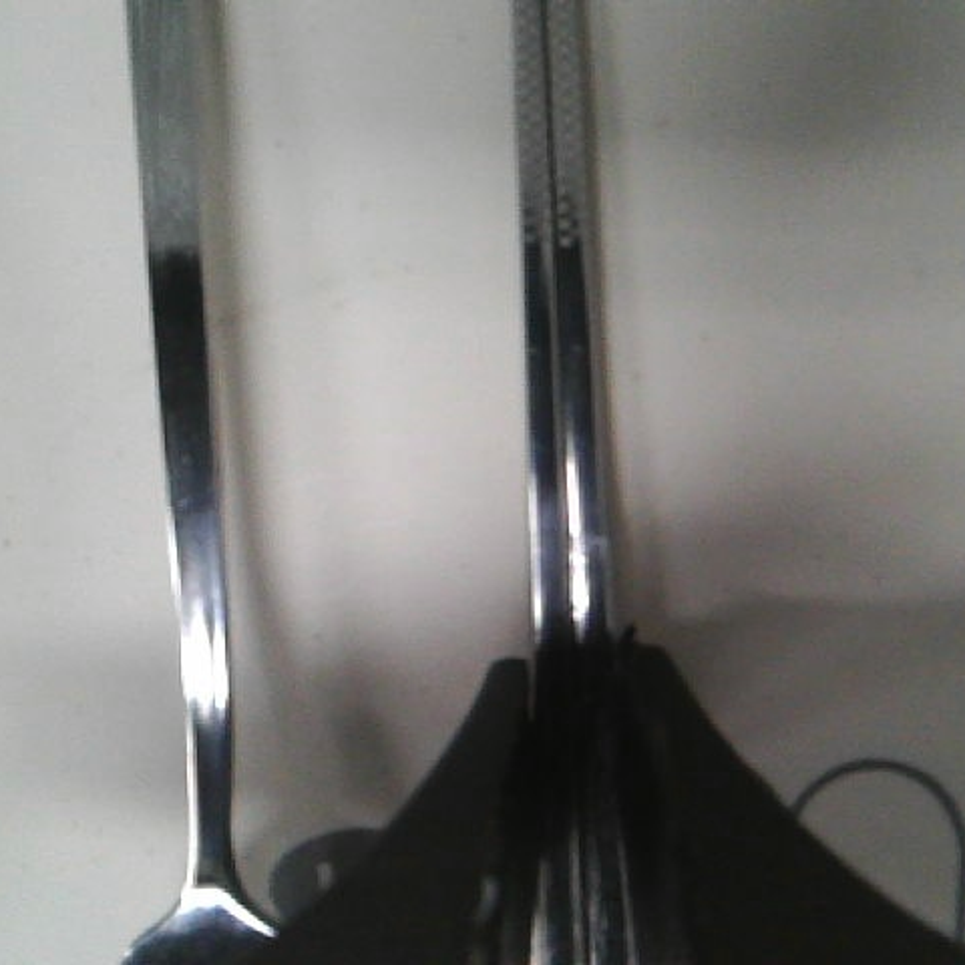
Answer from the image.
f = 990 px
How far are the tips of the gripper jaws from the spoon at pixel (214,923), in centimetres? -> 5.1
